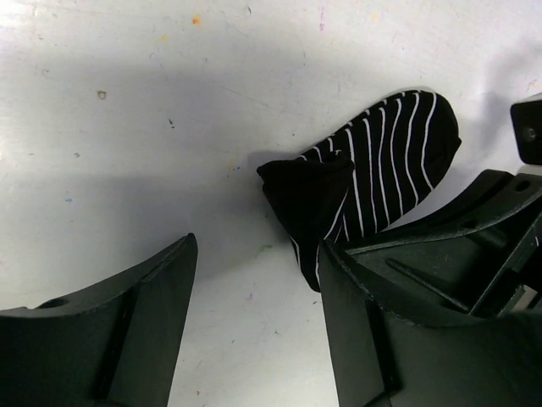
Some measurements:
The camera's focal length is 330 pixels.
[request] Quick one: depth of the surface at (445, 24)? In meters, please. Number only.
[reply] 0.186
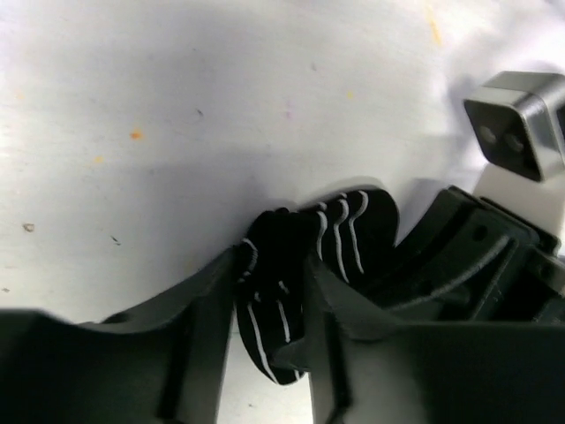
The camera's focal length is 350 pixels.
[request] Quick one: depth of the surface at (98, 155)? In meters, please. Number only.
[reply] 0.108
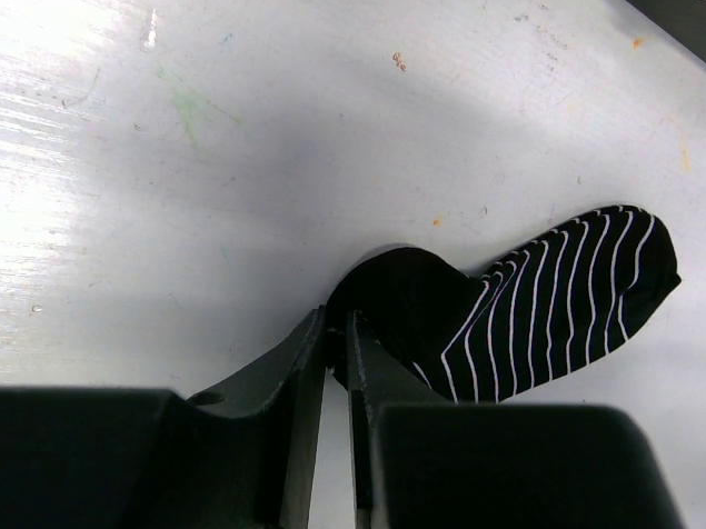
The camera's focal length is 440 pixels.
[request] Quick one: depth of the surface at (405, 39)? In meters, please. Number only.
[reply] 0.132
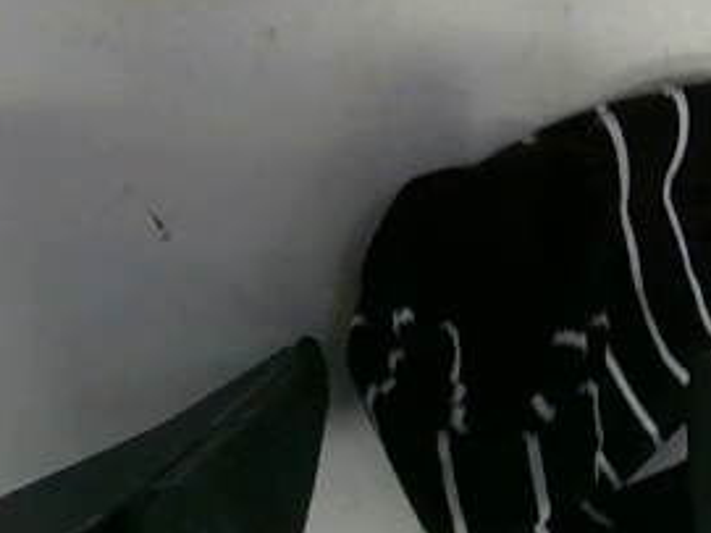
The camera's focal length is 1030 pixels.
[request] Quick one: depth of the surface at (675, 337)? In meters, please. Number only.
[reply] 0.181
